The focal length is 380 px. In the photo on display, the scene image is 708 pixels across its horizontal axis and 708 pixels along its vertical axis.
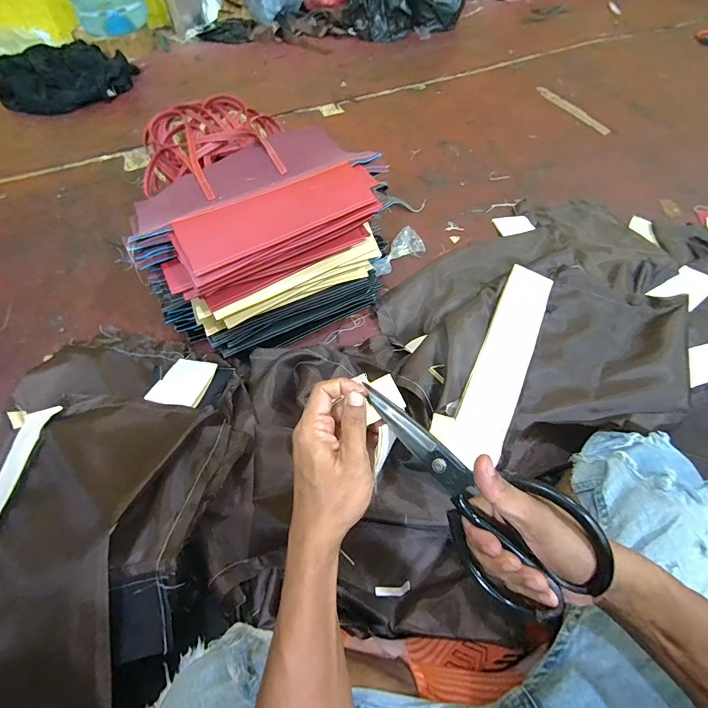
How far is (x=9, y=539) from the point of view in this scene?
46.2 centimetres

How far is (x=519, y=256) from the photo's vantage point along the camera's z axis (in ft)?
2.719

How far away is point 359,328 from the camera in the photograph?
2.530ft

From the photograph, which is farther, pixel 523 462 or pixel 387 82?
pixel 387 82

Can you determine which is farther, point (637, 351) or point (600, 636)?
point (637, 351)

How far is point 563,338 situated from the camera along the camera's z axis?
650mm

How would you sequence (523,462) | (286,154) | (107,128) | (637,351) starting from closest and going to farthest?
(523,462) < (637,351) < (286,154) < (107,128)

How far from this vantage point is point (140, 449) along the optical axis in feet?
1.657

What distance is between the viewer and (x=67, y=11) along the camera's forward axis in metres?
1.852

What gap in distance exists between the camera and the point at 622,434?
44.4 cm

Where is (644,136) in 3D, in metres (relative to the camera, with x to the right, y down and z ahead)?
(0.959, -0.718, 1.244)

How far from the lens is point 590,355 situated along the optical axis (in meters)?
0.632

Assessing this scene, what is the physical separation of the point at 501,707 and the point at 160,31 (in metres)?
2.799

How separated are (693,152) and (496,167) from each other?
2.123 feet

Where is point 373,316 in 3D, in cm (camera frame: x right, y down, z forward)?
(4.0, -7.6, 77.4)

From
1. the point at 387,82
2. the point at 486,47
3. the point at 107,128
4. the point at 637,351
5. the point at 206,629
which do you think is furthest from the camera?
the point at 486,47

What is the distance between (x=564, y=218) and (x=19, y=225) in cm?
140.4

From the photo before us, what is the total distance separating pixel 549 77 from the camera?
147.2 centimetres

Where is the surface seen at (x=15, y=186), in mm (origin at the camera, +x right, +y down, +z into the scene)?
(-970, -481, 1082)

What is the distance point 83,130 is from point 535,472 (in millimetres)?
1716

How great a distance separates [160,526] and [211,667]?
6.49 inches

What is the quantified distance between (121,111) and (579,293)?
1.642 m

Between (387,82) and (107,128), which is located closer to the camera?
(107,128)
